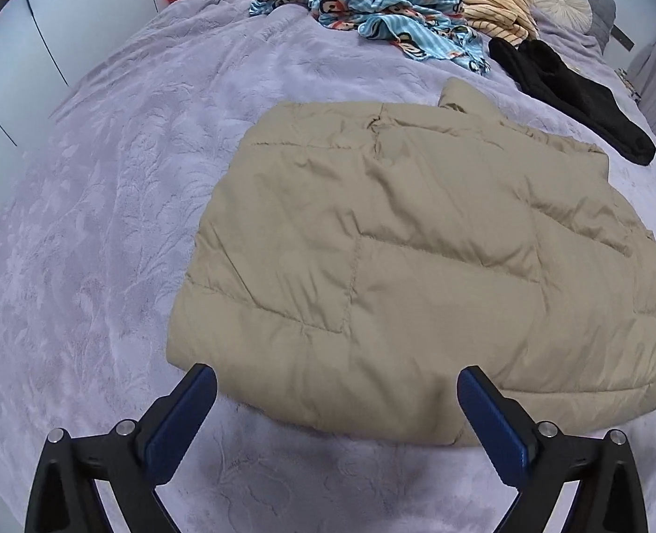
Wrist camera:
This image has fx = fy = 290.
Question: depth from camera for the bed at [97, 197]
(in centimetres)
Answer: ~23.9 centimetres

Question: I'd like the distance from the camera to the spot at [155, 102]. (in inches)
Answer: ~10.9 inches

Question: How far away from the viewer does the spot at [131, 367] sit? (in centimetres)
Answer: ~17.5 centimetres

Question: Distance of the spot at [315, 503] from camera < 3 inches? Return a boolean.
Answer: false

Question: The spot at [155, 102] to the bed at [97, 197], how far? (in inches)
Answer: ~5.6 inches

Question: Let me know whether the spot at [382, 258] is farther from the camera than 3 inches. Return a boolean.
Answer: true

